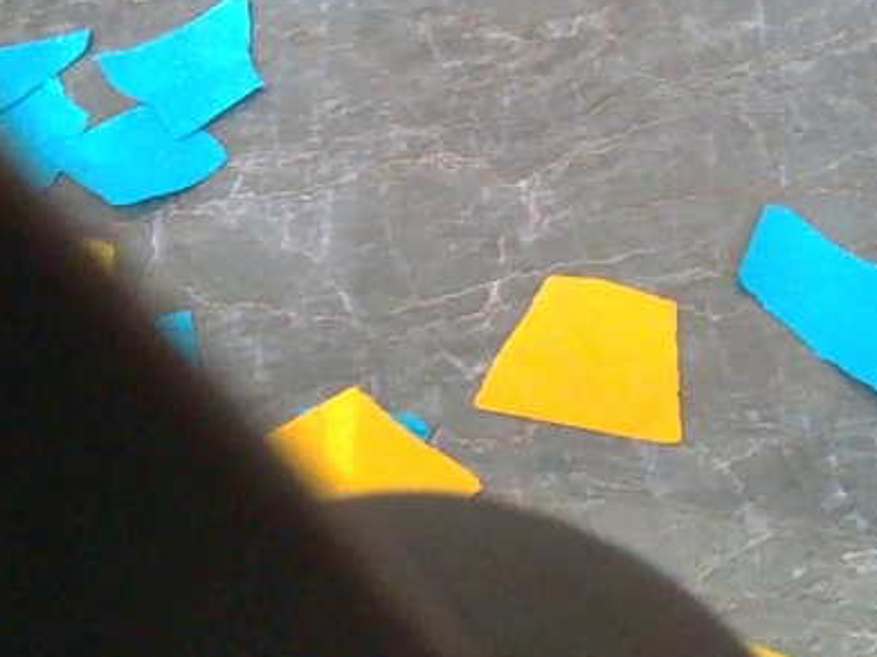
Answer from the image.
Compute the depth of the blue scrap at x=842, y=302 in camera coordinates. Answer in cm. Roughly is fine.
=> 29 cm.
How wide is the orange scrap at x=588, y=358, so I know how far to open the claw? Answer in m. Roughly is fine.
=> 0.06 m.
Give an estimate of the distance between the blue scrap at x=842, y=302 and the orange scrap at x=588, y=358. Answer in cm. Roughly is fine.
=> 9 cm.
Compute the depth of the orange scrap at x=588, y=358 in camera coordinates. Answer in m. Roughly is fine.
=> 0.30 m.
